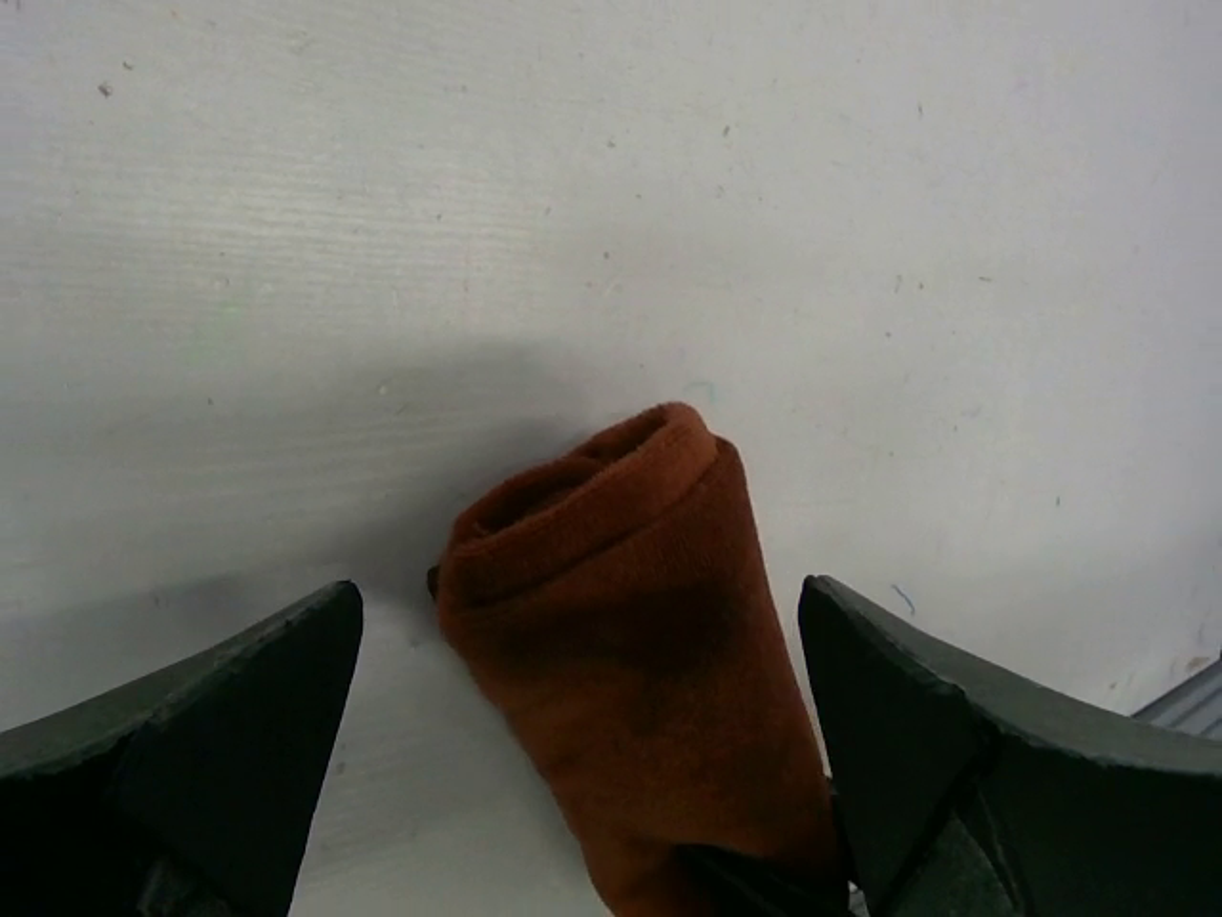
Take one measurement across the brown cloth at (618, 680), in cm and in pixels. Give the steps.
Physical span ≈ 7.2 cm
Edges: (502, 712), (782, 637)
Span in the image = √((782 − 502)² + (712 − 637)²) = 290 px
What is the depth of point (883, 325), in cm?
28.8
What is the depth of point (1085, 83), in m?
0.35
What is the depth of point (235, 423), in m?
0.16
